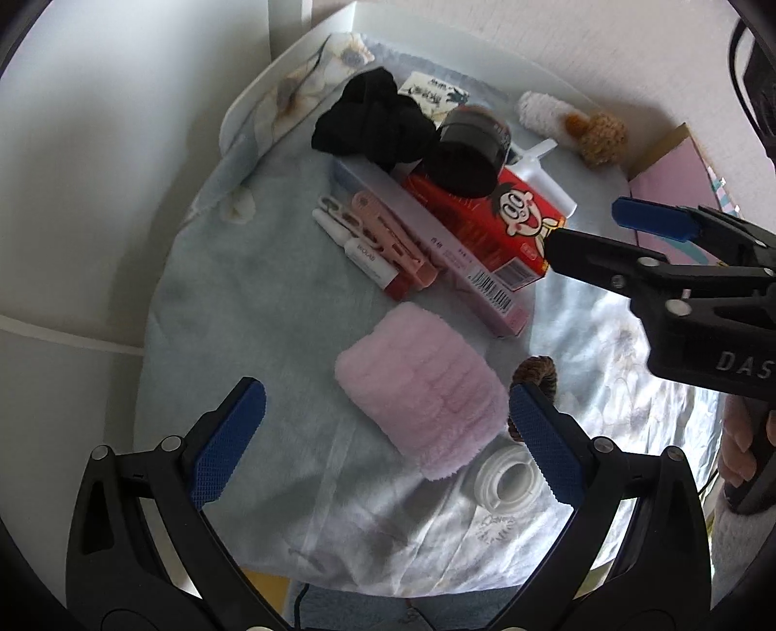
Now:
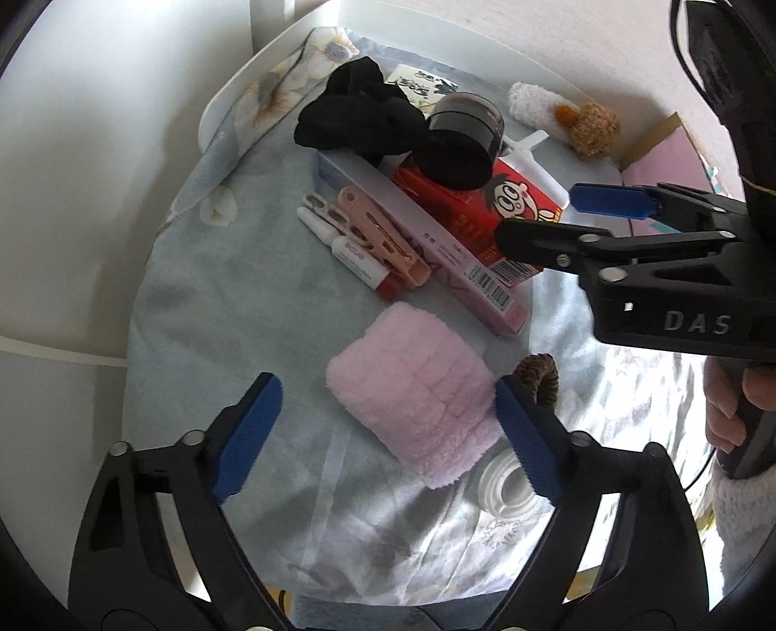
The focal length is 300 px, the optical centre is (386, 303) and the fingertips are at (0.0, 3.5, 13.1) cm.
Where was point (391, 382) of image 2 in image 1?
[395, 377]
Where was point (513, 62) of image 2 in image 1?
[524, 71]
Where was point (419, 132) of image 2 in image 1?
[429, 142]
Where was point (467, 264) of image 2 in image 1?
[471, 268]
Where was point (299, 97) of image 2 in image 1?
[317, 102]
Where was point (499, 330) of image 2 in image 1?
[501, 332]
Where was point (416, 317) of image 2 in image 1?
[421, 316]
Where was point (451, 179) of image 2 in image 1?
[459, 187]
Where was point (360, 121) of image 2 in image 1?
[374, 129]
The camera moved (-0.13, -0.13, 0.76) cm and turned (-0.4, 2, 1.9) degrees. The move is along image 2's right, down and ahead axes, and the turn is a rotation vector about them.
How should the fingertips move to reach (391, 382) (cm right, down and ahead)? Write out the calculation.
Match in image 1: (395, 377)
Lens distortion: small
Without the rotation = (395, 377) rotated by (0.4, -2, -1.9) degrees = (387, 375)
Parallax in y = 375 − 382 = -7 px, too small to triangulate
Depth by eye ≈ 10.5 cm
Right of the camera = (x − centre x) × depth ÷ focal length = (391 − 386) × 10.5 ÷ 300 = 0.2 cm
Down from the camera = (y − centre y) × depth ÷ focal length = (382 − 303) × 10.5 ÷ 300 = 2.8 cm
From the fingertips = (right, down, depth) − fingertips = (0.2, 2.8, 10.5) − (0.0, 3.5, 13.1) = (0.2, -0.7, -2.6) cm
Is that point where the fingertips would close? maybe
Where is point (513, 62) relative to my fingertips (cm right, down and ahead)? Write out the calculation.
Match in image 1: (524, 71)
Lens distortion: too large to triangulate
Depth by eye ≈ 17.3 cm
Right of the camera ≈ 10.7 cm
Down from the camera ≈ -20.3 cm
From the fingertips = (right, down, depth) − fingertips = (10.7, -20.3, 17.3) − (0.0, 3.5, 13.1) = (10.7, -23.8, 4.2) cm
Is that point where the fingertips would close? no
